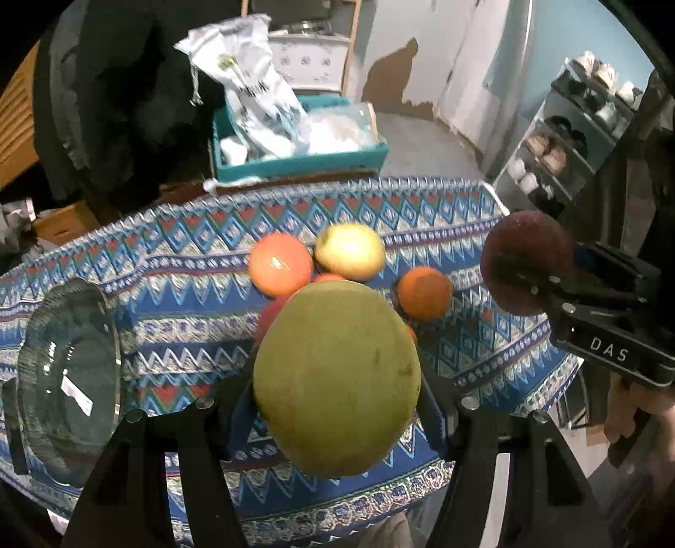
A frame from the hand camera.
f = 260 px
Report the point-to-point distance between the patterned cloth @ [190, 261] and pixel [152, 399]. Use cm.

16cm

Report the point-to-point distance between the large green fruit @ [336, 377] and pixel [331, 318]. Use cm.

2cm

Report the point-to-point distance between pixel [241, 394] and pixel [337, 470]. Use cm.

4cm

